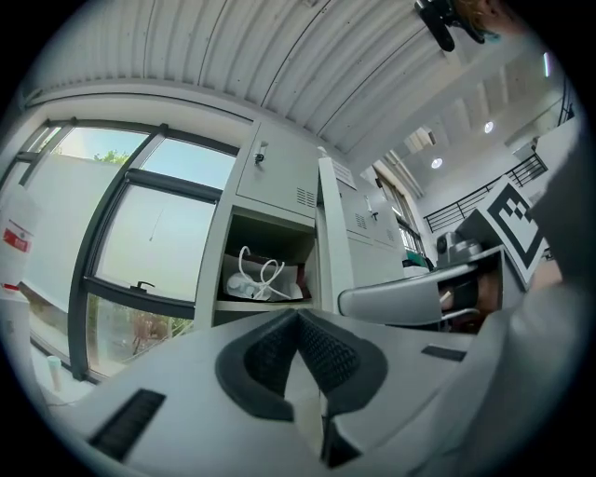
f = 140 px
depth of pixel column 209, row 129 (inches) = 42
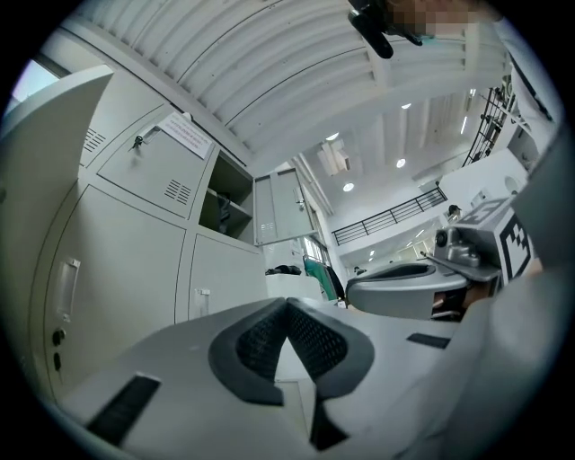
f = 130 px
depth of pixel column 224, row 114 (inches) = 45
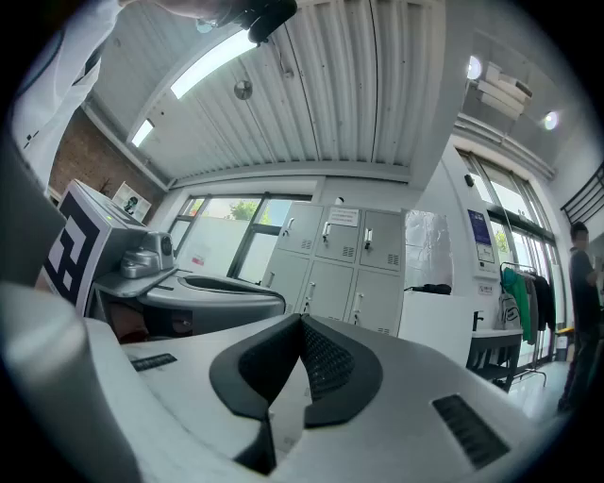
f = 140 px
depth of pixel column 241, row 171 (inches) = 89
